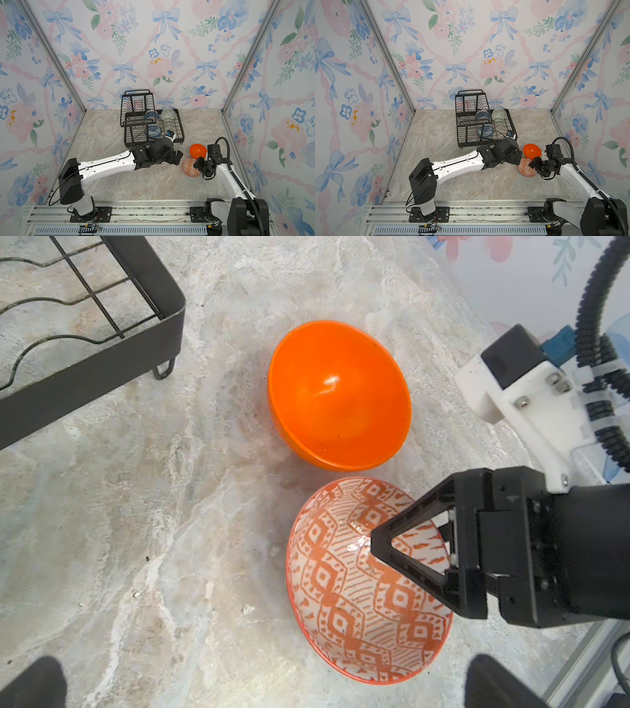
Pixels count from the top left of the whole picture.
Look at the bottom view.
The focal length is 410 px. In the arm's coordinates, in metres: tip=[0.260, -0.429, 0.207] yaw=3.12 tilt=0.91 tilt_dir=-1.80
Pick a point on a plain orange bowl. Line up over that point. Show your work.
Plain orange bowl: pixel (336, 395)
Where the gripper would land: (180, 655)
Offset right in the image ~ 0.112 m
Offset up in the image ~ 0.181 m
Image right, in the arm's axes = (cos(yaw), sin(yaw)) = (cos(3.12), sin(3.12)) = (-1.000, 0.022)
Image up, in the arm's axes = (-sin(yaw), cos(yaw)) = (-0.022, -1.000)
Move = offset right * image right + offset up * image up = 0.112 * (-1.000, 0.022) + 0.181 * (-0.022, -1.000) = (-0.116, -0.179) m
New position = tip + move = (0.260, -0.429) + (-0.116, -0.179) = (0.144, -0.608) m
Distance to move = sqrt((-0.116)**2 + (-0.179)**2) = 0.213 m
Lined up before moving (within 0.02 m)? 0.213 >= 0.02, so no
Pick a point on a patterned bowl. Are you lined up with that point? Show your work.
Patterned bowl: pixel (356, 593)
Where the gripper would land: (180, 655)
Offset right in the image ~ 0.115 m
Offset up in the image ~ 0.034 m
Image right, in the arm's axes = (cos(yaw), sin(yaw)) = (cos(3.12), sin(3.12)) = (-1.000, 0.022)
Image up, in the arm's axes = (-sin(yaw), cos(yaw)) = (-0.022, -1.000)
Move = offset right * image right + offset up * image up = 0.115 * (-1.000, 0.022) + 0.034 * (-0.022, -1.000) = (-0.116, -0.031) m
New position = tip + move = (0.260, -0.429) + (-0.116, -0.031) = (0.144, -0.460) m
Distance to move = sqrt((-0.116)**2 + (-0.031)**2) = 0.120 m
Lined up (within 0.02 m)? 0.120 >= 0.02, so no
